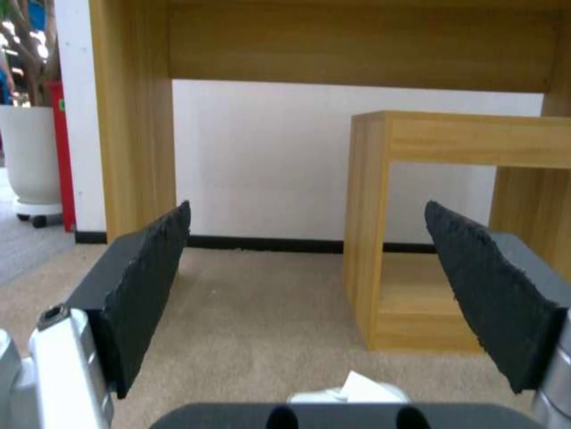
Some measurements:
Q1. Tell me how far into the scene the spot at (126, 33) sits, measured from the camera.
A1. 69.5 cm.

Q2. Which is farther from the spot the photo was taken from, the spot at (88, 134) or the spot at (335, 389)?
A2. The spot at (88, 134).

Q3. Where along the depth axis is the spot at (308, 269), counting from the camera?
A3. 114.2 cm.

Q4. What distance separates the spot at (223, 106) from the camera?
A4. 123.2 cm.

